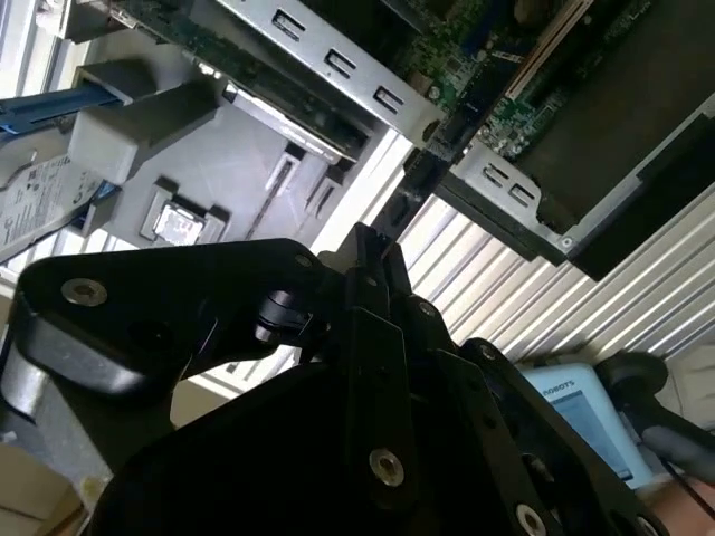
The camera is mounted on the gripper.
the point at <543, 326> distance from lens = 428 mm
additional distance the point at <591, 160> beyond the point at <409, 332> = 143 mm
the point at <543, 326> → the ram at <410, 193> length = 339 mm
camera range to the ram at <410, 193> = 143 mm
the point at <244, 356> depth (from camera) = 100 mm
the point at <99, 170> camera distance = 215 mm
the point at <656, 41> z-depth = 261 mm
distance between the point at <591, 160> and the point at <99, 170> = 267 mm
